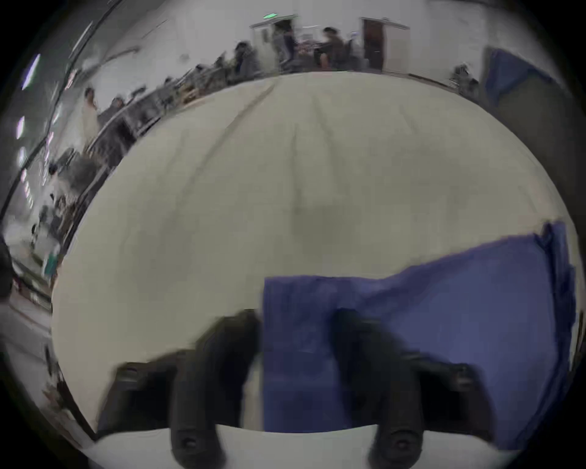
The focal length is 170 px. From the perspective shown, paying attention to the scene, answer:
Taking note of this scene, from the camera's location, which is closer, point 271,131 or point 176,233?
point 176,233

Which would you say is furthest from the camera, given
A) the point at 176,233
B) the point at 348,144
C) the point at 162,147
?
the point at 162,147

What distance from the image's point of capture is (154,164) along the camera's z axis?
0.276 metres

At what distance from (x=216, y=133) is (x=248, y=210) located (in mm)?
227

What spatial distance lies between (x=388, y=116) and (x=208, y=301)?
0.356 metres

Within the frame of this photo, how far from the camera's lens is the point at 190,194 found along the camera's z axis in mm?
184

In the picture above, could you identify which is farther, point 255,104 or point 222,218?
point 255,104

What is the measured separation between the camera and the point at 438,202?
0.410ft

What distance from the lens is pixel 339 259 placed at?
4.58 inches

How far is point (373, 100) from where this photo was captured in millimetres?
273

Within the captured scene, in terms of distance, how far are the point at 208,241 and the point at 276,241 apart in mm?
63

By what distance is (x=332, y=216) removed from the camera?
0.443 feet

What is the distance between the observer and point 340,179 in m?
0.154

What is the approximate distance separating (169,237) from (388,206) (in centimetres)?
21.6

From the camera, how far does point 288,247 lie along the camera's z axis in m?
0.128

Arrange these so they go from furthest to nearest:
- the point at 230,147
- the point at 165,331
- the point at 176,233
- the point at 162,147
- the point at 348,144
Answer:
the point at 162,147, the point at 230,147, the point at 348,144, the point at 176,233, the point at 165,331

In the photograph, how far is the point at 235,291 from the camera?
0.117 meters

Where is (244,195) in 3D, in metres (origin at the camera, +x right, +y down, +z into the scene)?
(-0.048, -0.038, 0.164)

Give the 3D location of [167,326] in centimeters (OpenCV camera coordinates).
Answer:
(-10.6, 7.7, 10.7)

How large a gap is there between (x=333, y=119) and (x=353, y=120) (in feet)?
0.101

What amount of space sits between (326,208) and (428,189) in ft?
0.360

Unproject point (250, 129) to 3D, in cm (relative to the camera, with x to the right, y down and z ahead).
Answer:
(-7.0, -17.1, 24.5)

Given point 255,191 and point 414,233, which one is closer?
point 414,233
